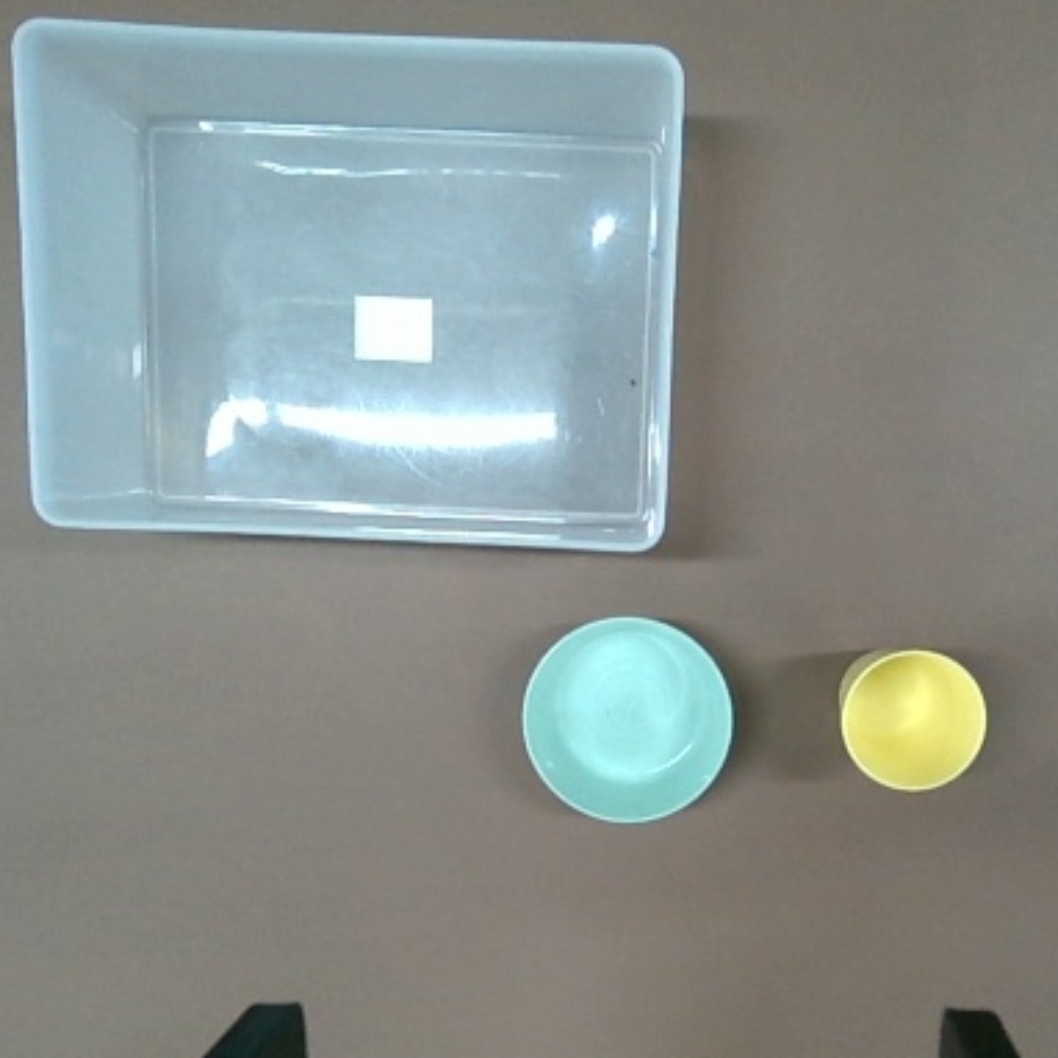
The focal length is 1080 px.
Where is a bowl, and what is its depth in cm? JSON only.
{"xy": [630, 718], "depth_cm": 65.9}
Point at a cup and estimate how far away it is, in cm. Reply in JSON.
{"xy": [912, 718], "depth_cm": 63.1}
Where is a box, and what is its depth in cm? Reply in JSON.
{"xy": [73, 300], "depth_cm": 55.5}
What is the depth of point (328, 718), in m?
0.658
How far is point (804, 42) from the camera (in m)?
0.601
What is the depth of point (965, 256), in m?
0.619
